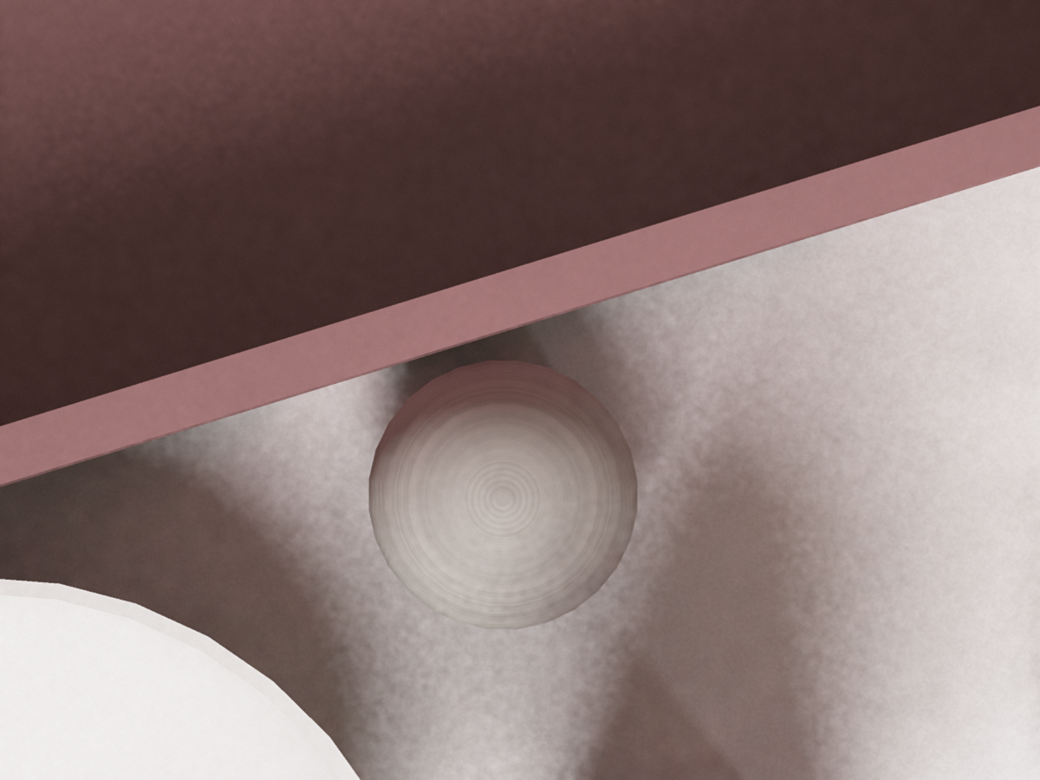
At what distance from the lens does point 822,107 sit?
2.609 ft

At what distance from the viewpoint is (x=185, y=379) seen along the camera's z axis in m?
0.724

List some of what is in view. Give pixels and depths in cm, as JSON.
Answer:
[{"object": "ball", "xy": [503, 495], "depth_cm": 74.6}]

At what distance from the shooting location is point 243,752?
2.544 ft

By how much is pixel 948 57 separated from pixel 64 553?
0.206 metres

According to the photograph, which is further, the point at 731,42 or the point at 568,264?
the point at 731,42

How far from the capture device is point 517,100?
79.5cm

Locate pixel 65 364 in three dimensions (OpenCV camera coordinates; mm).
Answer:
(-92, -5, 796)

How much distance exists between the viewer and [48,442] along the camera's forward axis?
2.375 ft

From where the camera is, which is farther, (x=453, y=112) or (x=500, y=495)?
(x=453, y=112)

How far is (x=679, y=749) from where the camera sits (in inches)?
31.48

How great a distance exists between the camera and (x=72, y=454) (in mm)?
724

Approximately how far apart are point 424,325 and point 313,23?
98 mm

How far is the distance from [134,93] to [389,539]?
4.31 inches

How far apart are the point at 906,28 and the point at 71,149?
0.171 metres

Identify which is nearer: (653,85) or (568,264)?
(568,264)

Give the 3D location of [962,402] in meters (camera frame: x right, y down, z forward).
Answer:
(0.090, 0.003, 0.799)

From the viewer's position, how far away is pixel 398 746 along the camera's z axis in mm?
799
